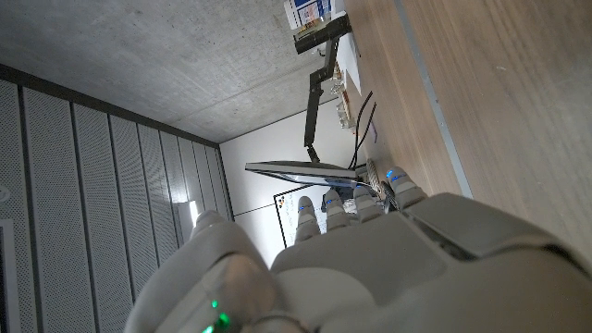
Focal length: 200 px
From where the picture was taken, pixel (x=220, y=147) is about 263 cm away.
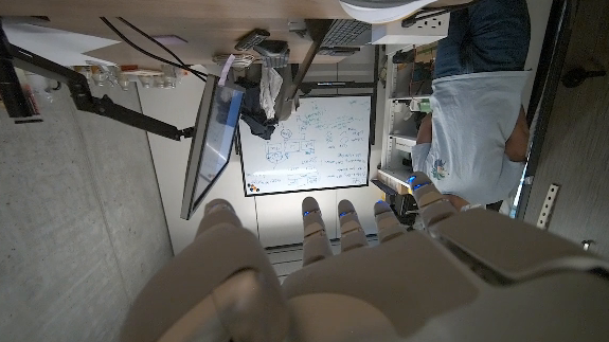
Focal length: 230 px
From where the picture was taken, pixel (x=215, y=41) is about 80 cm away.
